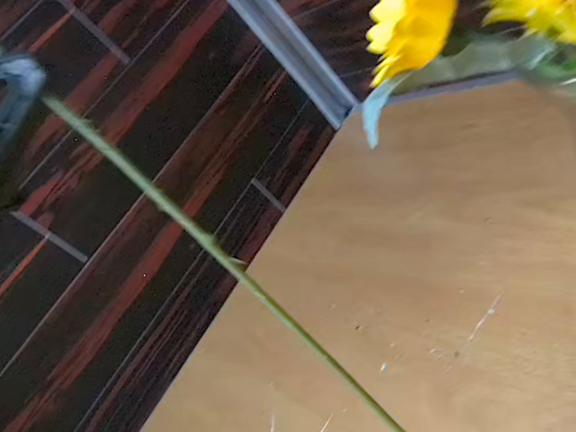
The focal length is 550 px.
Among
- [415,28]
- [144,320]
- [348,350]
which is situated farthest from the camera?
[144,320]

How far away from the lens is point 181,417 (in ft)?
2.304

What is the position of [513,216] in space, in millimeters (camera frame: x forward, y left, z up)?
(483, -213, -1)

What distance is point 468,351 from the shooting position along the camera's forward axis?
16.91 inches

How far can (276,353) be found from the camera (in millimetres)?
640

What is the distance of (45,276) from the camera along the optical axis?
0.793 metres

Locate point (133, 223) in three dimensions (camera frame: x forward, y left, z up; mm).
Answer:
(841, 201, -12)

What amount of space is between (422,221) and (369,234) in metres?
0.081

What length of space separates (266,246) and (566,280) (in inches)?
19.50

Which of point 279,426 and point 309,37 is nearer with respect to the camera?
point 279,426

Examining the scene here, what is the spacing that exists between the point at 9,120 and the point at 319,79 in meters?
0.685

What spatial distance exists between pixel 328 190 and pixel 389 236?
0.199 metres

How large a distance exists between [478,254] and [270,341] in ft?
0.924

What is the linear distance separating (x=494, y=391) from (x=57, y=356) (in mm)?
606

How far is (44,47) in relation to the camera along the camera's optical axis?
0.790m

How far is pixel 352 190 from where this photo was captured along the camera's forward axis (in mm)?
746

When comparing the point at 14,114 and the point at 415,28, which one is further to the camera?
the point at 14,114

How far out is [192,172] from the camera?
2.886 ft

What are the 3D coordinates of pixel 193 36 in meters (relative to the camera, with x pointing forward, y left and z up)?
(0.876, 0.125, 0.245)

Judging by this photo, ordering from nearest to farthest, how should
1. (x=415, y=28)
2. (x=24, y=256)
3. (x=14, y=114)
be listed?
1. (x=415, y=28)
2. (x=14, y=114)
3. (x=24, y=256)

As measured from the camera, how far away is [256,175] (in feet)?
3.034

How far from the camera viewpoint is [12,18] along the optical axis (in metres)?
0.774

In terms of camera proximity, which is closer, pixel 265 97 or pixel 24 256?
pixel 24 256
